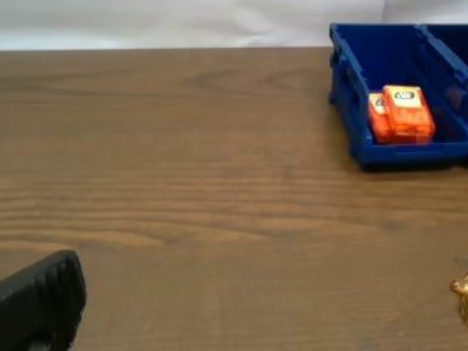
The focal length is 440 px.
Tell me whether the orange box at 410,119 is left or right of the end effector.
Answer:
right
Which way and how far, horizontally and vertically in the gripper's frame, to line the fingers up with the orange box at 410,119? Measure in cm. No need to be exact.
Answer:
right 9 centimeters, down 10 centimeters
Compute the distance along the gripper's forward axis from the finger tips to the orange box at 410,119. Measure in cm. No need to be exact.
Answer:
about 28 centimeters
